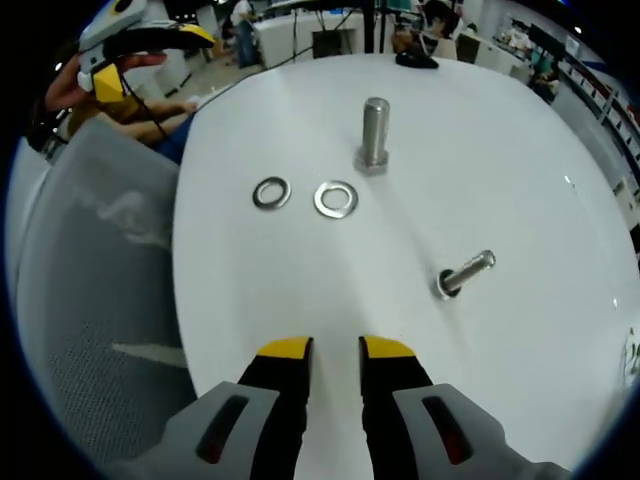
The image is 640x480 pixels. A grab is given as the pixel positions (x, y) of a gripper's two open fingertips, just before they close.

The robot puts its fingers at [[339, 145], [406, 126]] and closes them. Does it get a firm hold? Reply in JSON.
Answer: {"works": true}

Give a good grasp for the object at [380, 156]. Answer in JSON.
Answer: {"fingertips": [[352, 154], [392, 118]]}

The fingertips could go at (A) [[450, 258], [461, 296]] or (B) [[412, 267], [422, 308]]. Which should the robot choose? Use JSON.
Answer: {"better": "A", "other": "misses"}

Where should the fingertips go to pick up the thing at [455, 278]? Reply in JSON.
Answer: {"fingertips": [[439, 265], [484, 290]]}

